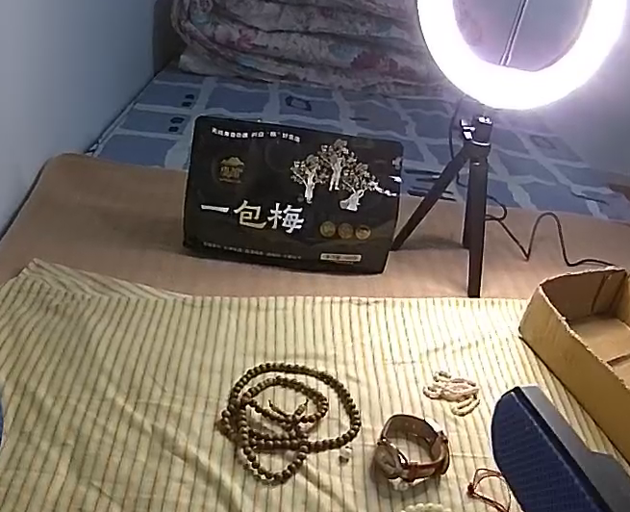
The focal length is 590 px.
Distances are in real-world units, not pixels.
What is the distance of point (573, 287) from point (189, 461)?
1.464 feet

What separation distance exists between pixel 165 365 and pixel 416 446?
223 mm

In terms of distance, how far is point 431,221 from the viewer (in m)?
0.823

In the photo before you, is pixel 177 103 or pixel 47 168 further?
pixel 177 103

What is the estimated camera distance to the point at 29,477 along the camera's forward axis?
36.6 cm

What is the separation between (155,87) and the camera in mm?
1229

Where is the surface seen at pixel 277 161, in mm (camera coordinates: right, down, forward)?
(-40, -103, 637)

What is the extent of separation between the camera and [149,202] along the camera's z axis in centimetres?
73.9

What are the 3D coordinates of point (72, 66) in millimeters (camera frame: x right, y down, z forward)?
(-355, -279, 793)

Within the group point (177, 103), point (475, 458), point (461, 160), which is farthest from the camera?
point (177, 103)

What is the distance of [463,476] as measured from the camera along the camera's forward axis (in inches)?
17.34

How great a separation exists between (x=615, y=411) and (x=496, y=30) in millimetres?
397

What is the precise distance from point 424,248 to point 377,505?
40.9 centimetres

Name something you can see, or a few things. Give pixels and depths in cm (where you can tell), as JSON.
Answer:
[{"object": "black printed bag", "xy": [294, 197], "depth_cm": 64.4}, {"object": "watch", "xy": [413, 449], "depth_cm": 46.0}, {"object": "small pale bead string", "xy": [453, 387]}]

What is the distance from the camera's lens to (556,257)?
788 millimetres

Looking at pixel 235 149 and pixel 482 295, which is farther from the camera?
pixel 482 295

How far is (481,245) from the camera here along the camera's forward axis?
67.6 cm

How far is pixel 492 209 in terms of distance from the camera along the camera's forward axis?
886 millimetres
